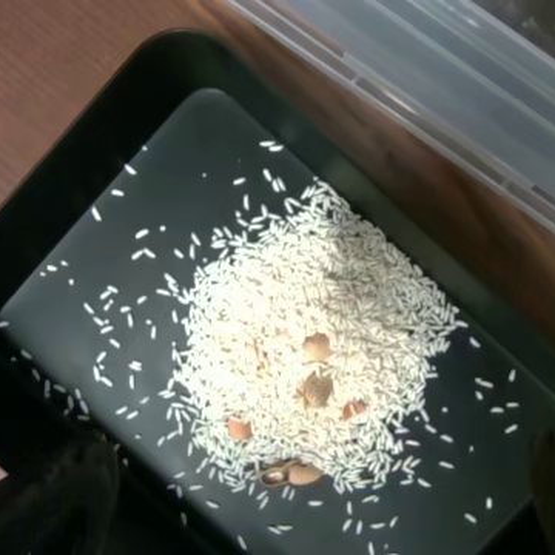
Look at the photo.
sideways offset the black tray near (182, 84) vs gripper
6.1cm left
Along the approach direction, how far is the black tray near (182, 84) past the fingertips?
17.2cm
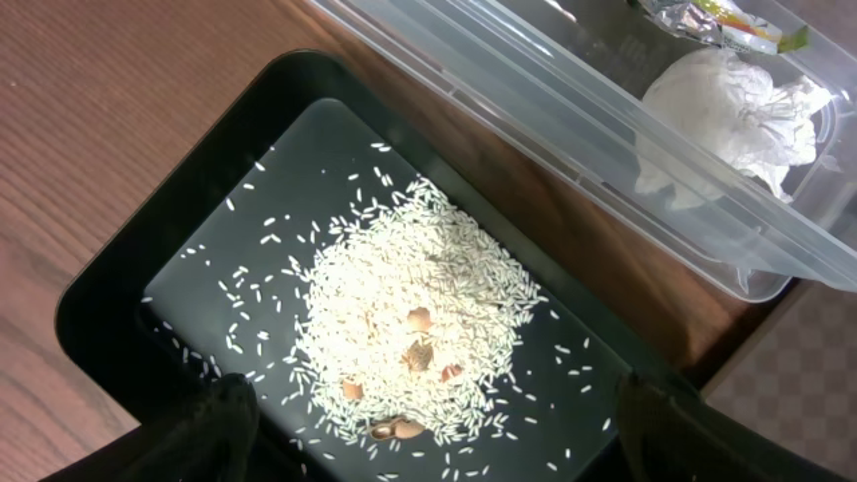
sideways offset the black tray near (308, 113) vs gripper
6.7cm left
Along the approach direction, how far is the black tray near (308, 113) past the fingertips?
17.5cm
